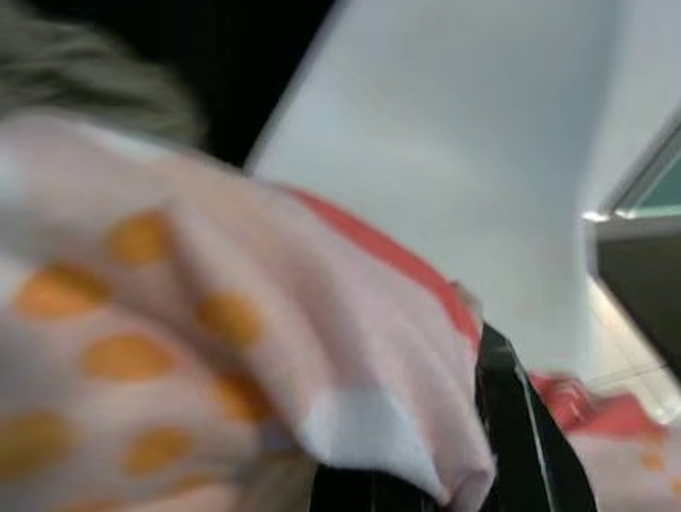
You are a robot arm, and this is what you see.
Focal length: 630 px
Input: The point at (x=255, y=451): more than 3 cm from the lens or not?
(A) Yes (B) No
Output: A
